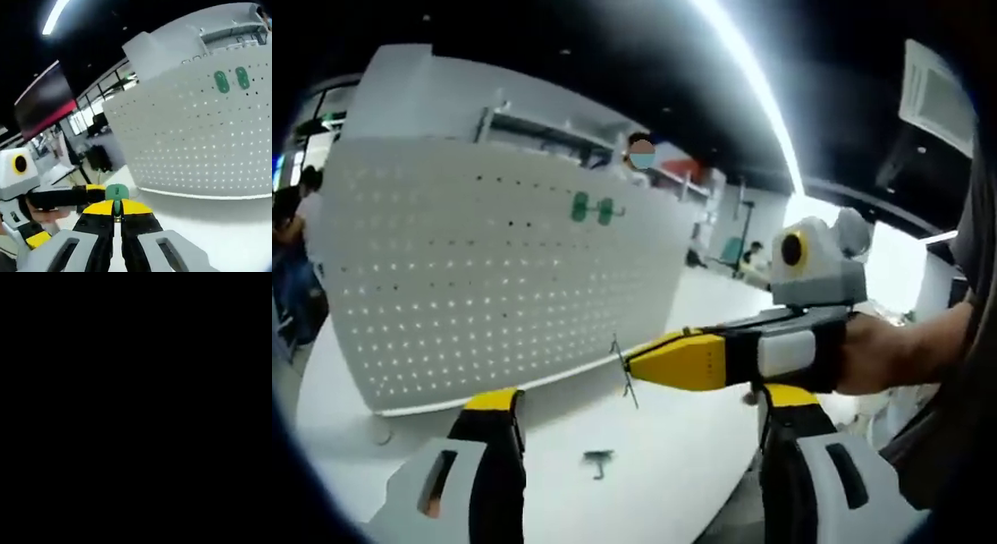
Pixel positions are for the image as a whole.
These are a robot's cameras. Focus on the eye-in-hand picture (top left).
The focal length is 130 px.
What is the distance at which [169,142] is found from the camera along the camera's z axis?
1.088 feet

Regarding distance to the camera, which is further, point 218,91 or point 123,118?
point 123,118

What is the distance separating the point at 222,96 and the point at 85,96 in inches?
214.77

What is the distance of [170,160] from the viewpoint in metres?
0.353

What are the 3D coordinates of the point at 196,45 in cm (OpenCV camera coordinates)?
(127.7, -178.9, 183.8)

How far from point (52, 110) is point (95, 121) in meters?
2.358

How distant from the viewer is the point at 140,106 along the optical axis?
13.27 inches

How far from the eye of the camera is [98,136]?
2.660m

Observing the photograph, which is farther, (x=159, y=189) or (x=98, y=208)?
(x=159, y=189)

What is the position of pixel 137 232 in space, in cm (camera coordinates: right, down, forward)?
(0.3, 5.3, 5.5)

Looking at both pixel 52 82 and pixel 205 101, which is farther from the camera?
pixel 52 82

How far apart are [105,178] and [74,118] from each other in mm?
3620

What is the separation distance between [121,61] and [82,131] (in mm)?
3184

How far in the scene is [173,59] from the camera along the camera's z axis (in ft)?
7.257

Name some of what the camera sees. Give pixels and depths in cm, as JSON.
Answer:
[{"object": "green-headed hook", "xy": [117, 192], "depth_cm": 12.5}, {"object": "perforated panel", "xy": [211, 136], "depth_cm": 25.7}]

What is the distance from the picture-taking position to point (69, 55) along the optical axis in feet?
6.874

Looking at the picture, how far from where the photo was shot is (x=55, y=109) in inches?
24.20

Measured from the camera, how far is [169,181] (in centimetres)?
38.7
